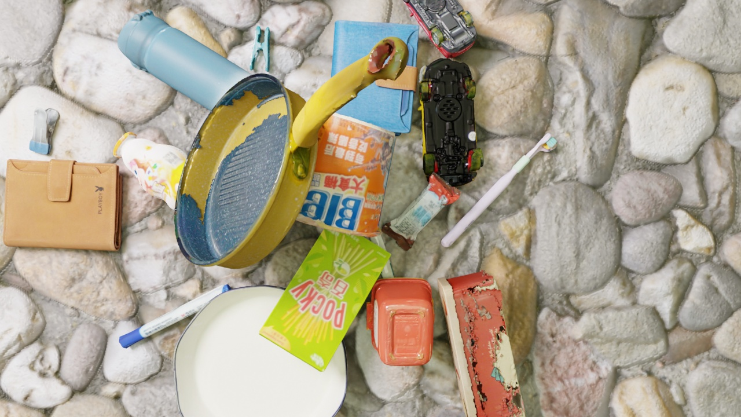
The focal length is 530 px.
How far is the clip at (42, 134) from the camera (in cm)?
64.4
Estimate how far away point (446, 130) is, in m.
0.62
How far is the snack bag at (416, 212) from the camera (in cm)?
63.8
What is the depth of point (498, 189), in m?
0.65
